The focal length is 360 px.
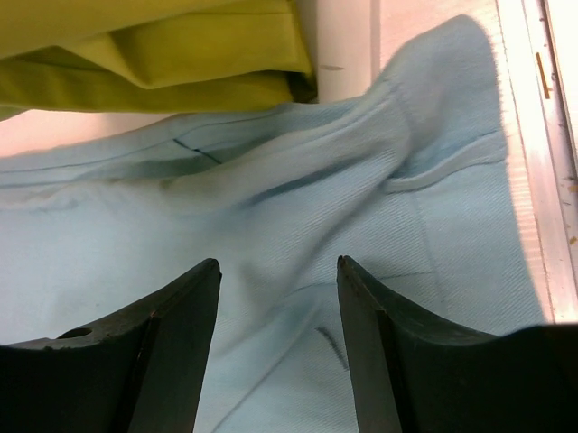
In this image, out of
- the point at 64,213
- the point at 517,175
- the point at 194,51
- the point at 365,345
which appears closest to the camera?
the point at 365,345

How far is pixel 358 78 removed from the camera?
0.632 ft

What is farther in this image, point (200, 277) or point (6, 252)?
point (6, 252)

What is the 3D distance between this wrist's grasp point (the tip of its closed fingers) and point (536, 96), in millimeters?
149

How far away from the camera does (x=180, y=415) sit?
0.318 feet

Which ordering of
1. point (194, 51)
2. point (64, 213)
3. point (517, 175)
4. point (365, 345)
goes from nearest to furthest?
point (365, 345) < point (194, 51) < point (517, 175) < point (64, 213)

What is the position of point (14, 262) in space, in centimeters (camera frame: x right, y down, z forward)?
(-28.4, 4.4, 36.3)

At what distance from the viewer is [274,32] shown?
0.133 metres

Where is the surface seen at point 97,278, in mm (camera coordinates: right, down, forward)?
(-168, 52, 308)

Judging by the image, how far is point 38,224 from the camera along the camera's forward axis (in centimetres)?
33.9

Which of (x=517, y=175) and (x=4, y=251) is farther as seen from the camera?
(x=4, y=251)

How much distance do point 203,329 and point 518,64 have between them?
0.188 meters

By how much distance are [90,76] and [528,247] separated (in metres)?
0.210

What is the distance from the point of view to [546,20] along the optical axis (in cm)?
16.6

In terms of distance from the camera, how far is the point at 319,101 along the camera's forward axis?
0.639ft

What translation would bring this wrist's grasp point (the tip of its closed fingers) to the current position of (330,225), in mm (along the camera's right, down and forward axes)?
(23, -17, 9)

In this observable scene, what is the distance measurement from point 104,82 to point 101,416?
0.365 feet

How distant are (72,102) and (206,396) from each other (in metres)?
0.222

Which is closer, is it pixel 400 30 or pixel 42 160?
pixel 400 30

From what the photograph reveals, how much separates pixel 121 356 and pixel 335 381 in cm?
17.1

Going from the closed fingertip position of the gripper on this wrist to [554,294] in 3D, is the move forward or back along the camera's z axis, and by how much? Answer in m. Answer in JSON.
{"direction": "forward", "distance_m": 0.028}

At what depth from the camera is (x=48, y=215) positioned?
0.331 metres

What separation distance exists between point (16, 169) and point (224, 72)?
1.071 feet

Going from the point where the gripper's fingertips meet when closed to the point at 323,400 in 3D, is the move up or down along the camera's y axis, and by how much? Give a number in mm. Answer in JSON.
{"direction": "down", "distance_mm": 89}

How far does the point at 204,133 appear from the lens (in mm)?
206

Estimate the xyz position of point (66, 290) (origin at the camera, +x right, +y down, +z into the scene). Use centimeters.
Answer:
(-21.0, 6.7, 33.1)

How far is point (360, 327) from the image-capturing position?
103 millimetres
